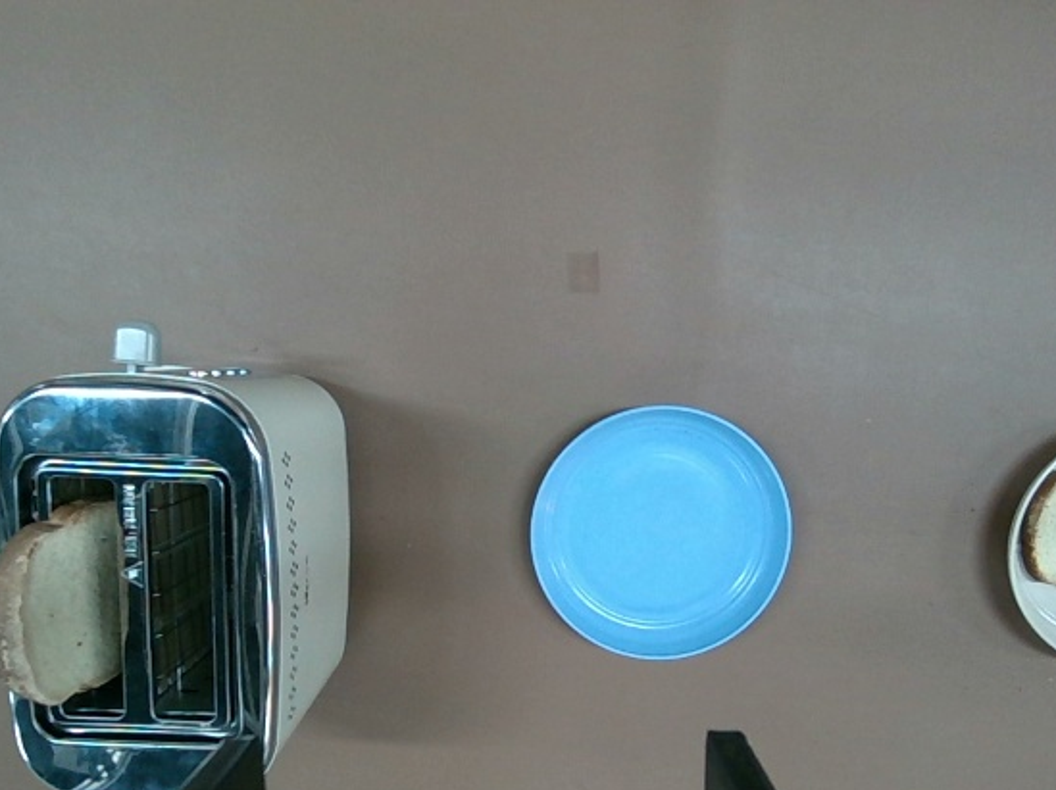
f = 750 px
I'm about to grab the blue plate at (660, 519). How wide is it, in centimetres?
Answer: Something like 19.9 cm.
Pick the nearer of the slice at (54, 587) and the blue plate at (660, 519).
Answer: That's the slice.
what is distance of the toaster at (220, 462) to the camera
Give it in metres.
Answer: It's roughly 0.398 m from the lens.
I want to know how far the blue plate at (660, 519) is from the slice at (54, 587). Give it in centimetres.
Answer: Close to 40.2 cm.
